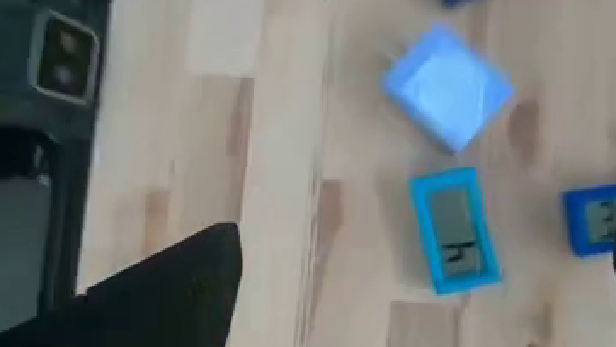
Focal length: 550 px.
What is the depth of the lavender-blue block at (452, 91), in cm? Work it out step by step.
Physical span ≈ 5.4 cm
Endpoints: (408, 51), (487, 122)
Apparent span = √((487 - 408)² + (122 - 51)²) = 106 px
Depth = focal length · physical span / apparent span = 550 · 5.4 / 106 = 28.0 cm
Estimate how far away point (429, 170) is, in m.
0.31
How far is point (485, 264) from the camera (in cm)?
28.8
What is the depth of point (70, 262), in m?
0.32
